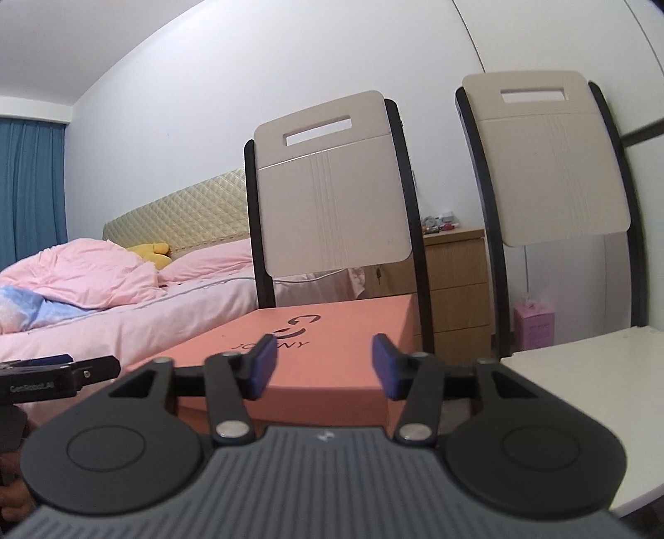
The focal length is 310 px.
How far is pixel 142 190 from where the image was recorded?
5.899ft

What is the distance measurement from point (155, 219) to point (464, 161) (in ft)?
5.638

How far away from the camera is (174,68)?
166.4cm

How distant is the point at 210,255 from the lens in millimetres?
1140

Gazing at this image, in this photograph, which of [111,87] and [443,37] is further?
[111,87]

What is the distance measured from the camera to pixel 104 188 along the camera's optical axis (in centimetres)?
196.2

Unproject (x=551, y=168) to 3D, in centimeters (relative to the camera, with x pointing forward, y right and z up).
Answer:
(41.5, 40.0, 17.6)

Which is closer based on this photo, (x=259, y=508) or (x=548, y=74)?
(x=259, y=508)

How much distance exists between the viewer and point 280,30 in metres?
1.409

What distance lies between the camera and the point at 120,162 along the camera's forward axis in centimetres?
187.8

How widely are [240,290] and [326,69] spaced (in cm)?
130.0

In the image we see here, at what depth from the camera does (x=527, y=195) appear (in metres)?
0.436

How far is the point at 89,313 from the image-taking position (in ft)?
2.098

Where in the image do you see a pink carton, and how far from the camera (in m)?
(534, 326), 0.936 m

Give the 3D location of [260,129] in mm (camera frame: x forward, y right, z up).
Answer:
(629, -139, 308)

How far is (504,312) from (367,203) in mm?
306

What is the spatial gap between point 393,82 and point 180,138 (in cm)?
128.9

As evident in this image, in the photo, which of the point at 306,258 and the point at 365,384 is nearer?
the point at 365,384
